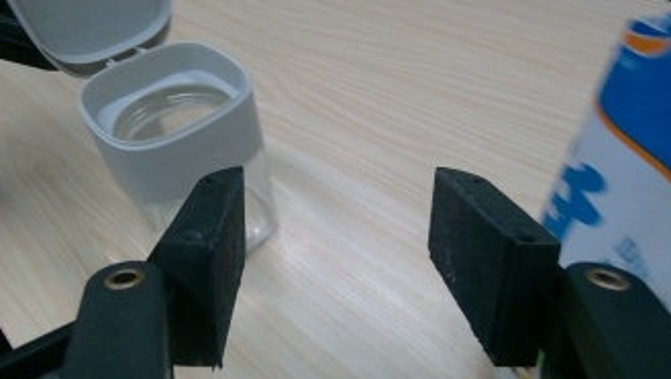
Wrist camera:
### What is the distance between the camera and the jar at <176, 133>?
Approx. 17.7 cm

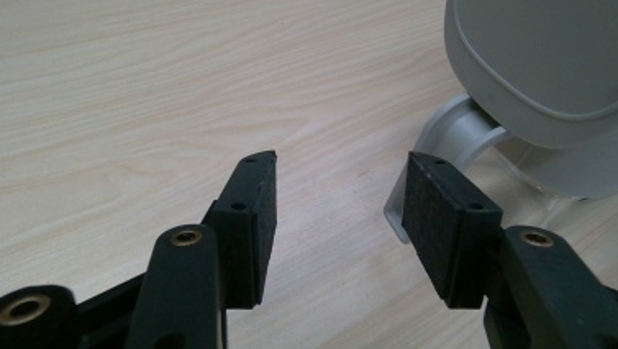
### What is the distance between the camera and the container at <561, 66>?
Approx. 10.0 cm

